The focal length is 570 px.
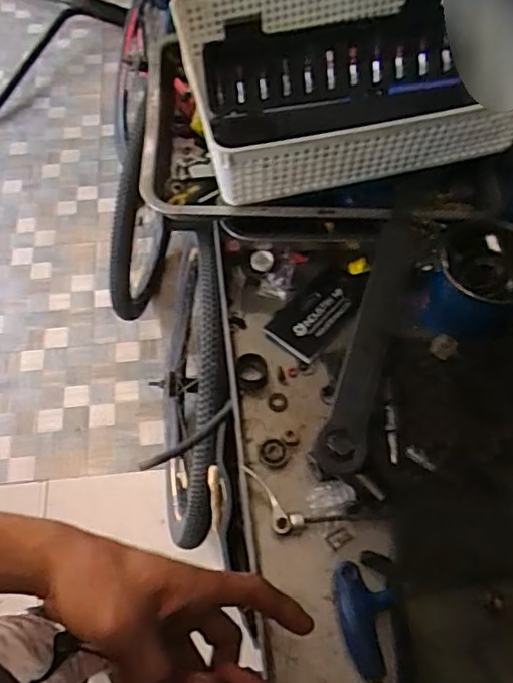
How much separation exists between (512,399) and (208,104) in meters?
0.45

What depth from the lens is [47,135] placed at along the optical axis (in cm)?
216.2

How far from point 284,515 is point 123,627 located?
0.700 ft

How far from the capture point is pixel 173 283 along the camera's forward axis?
68.53 inches

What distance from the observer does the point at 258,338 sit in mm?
618

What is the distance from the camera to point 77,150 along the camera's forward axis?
212.3cm

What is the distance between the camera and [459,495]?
0.51 m

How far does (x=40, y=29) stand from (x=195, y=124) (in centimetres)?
230.3

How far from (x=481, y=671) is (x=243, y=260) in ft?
1.52

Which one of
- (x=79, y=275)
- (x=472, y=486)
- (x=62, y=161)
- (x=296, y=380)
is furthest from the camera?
(x=62, y=161)

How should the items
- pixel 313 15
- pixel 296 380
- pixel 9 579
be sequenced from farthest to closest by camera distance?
pixel 313 15, pixel 296 380, pixel 9 579

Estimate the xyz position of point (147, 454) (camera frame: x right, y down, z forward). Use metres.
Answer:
(-0.286, 0.297, 1.471)

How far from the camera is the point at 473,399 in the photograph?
57.0 cm

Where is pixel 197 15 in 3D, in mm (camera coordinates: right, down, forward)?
(-66, -361, 652)

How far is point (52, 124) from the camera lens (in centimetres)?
216.9

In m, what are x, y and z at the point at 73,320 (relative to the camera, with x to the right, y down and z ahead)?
(-0.542, -0.061, 1.679)

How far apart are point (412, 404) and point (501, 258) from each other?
162 millimetres

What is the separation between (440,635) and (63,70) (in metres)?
2.61

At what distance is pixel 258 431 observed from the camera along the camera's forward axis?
559 millimetres

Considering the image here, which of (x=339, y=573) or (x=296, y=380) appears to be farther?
(x=296, y=380)

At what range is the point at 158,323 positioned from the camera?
5.456 ft

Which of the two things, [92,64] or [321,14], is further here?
[92,64]

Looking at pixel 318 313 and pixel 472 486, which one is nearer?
pixel 472 486
